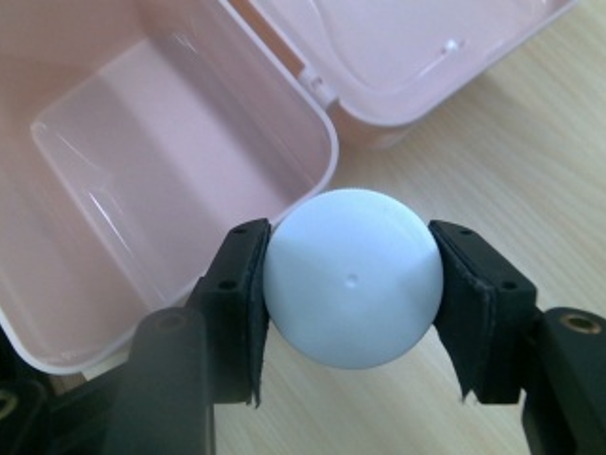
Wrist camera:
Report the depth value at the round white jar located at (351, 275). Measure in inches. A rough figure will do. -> 3 in.
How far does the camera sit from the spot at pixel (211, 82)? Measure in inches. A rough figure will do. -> 12 in.
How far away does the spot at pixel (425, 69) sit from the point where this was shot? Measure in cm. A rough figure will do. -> 21 cm.
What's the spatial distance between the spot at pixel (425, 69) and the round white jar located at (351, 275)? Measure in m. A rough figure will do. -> 0.17 m.
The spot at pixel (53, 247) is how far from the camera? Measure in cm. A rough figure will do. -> 24 cm.
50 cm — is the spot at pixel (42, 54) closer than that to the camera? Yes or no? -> Yes.
